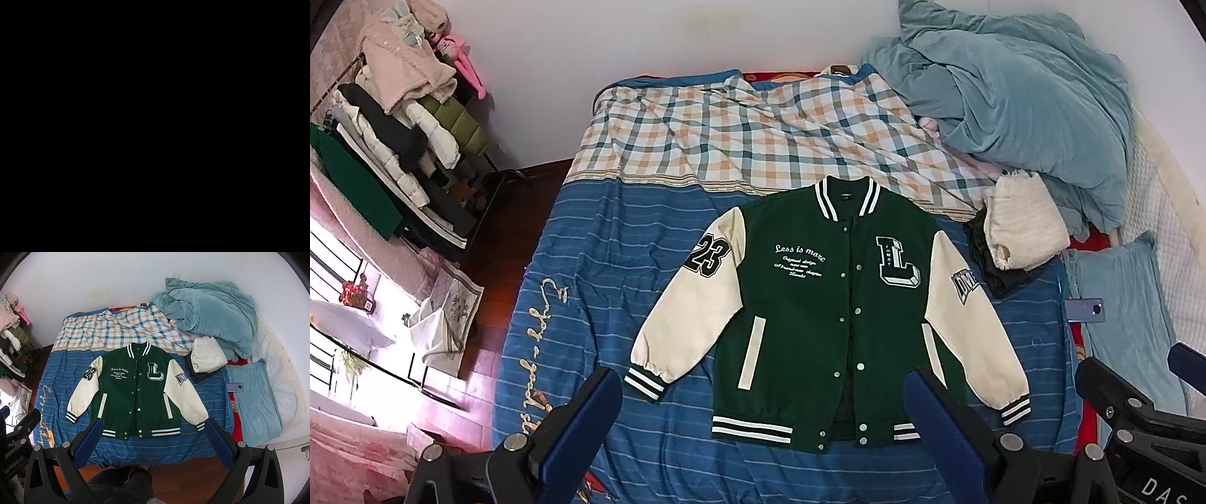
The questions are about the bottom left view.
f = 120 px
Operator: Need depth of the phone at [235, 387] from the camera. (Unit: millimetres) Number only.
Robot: 740
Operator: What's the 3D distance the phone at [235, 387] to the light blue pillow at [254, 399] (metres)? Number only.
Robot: 0.195
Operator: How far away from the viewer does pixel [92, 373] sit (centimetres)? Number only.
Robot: 70.9
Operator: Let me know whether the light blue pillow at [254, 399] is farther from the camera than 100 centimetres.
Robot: No.
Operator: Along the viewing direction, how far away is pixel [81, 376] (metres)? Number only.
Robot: 0.715
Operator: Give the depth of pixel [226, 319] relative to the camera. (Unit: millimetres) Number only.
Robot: 661
